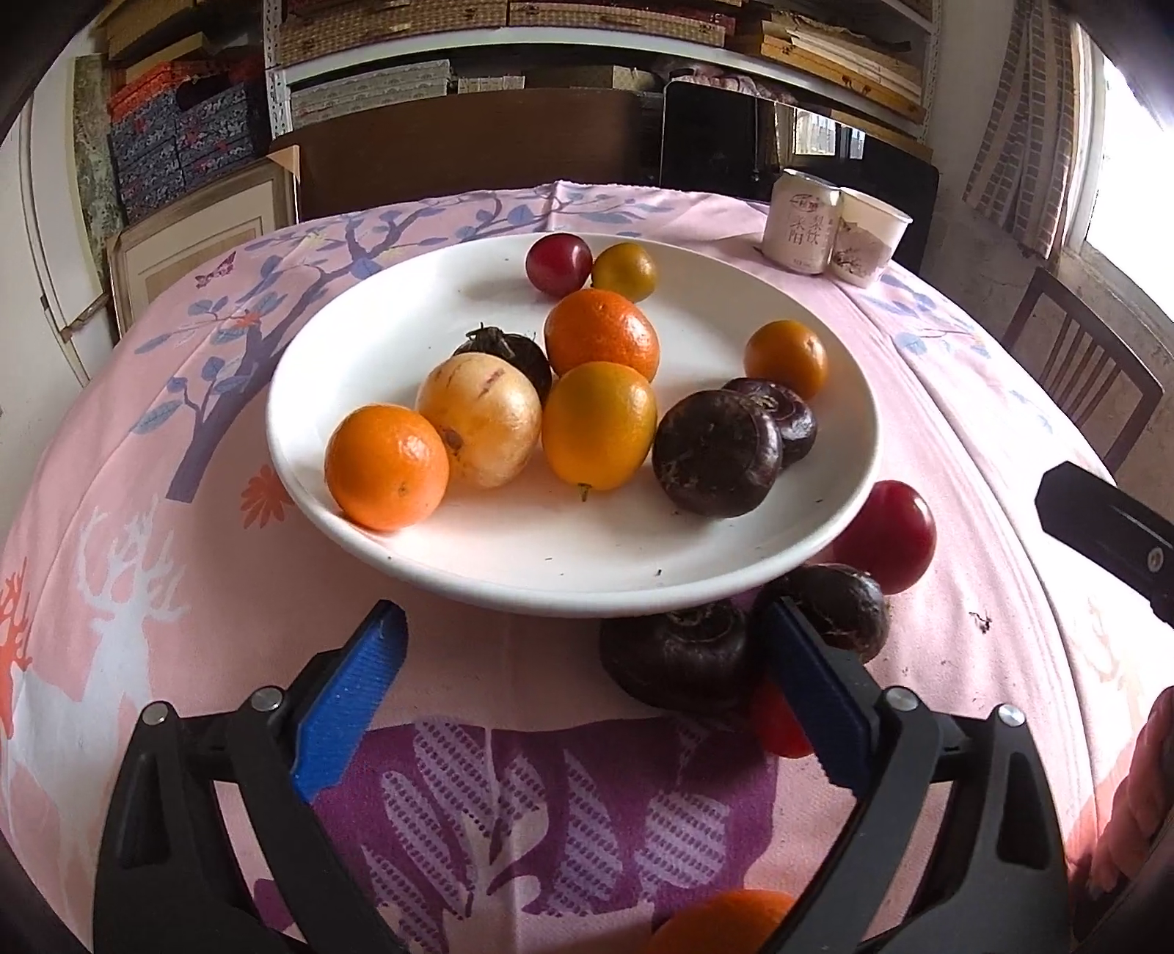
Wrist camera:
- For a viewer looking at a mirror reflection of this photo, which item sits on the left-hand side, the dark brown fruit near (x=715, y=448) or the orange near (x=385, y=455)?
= the dark brown fruit
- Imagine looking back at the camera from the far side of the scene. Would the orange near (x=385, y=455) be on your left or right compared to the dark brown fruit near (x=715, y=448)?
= right
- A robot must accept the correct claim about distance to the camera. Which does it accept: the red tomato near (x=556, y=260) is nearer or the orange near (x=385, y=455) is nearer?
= the orange is nearer
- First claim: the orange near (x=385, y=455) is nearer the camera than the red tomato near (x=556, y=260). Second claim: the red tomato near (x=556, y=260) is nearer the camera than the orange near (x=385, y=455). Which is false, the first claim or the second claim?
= the second claim
